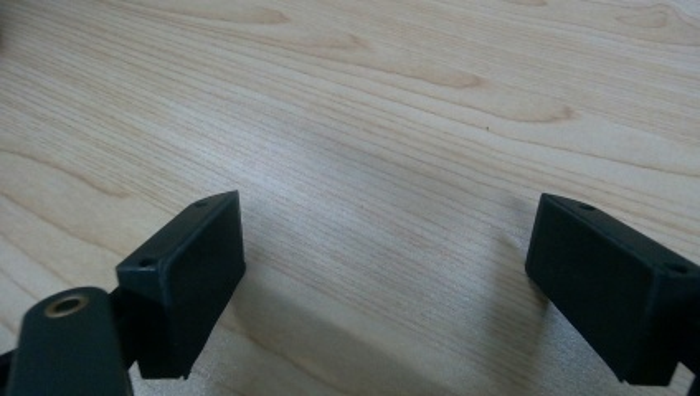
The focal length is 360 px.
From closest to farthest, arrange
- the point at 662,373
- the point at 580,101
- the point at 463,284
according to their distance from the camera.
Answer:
the point at 662,373
the point at 463,284
the point at 580,101

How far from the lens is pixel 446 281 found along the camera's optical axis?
10.0 centimetres

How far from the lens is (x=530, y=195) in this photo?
0.368 ft

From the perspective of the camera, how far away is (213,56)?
140 millimetres

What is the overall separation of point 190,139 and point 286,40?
0.187ft

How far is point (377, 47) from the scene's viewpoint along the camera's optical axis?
143 mm

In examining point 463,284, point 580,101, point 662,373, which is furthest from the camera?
point 580,101

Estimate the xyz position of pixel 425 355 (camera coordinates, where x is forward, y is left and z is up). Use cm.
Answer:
(9.1, -1.9, -4.0)

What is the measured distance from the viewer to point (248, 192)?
113 millimetres

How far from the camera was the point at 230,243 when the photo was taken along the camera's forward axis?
0.08 metres

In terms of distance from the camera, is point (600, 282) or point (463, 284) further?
point (463, 284)

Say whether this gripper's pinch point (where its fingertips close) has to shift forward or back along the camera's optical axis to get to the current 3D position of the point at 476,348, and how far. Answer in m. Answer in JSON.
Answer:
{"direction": "back", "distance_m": 0.021}

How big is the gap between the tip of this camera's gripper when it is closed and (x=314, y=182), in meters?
0.02

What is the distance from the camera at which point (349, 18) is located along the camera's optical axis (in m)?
0.15

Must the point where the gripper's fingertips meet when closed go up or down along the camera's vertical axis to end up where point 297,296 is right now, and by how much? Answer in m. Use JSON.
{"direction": "down", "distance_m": 0.020}

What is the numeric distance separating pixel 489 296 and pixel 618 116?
0.280 feet

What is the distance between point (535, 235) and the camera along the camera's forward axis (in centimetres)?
8.7

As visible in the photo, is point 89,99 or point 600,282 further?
point 89,99

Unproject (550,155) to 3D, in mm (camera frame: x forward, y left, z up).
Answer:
(119, -67, 14)

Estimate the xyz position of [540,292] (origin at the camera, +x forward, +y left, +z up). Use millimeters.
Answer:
(98, -52, -26)

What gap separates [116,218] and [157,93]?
51mm

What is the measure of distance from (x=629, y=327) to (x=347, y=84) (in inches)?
4.26

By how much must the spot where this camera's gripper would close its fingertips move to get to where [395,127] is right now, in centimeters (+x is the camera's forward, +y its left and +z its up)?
(1.2, -0.7, 3.1)

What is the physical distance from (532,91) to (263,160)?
0.10 m

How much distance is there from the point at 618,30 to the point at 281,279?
16.7cm

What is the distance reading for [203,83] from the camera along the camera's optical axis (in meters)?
0.13
